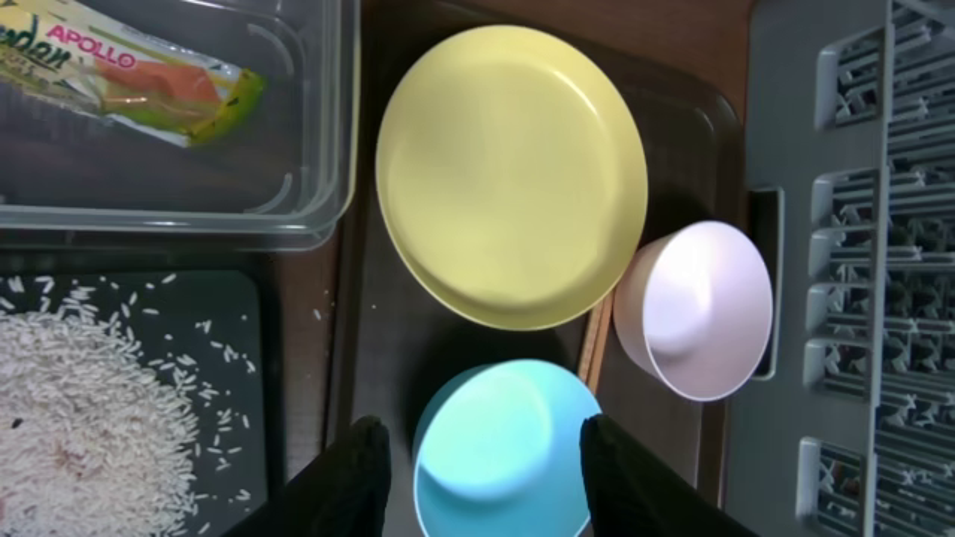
**Check whether the rice at (97, 478) sits less than 11 cm away from the jaw tips.**
no

